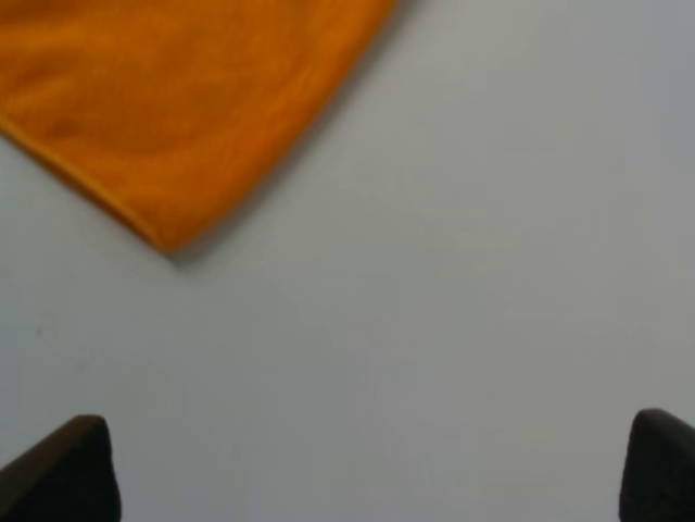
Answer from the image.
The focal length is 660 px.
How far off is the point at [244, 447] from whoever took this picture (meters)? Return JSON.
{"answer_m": 0.352}

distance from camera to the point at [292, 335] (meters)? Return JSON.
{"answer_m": 0.364}

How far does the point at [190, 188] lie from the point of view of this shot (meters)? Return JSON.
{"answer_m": 0.362}

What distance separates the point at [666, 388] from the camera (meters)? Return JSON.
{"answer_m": 0.402}

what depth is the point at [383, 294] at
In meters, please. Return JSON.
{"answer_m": 0.378}

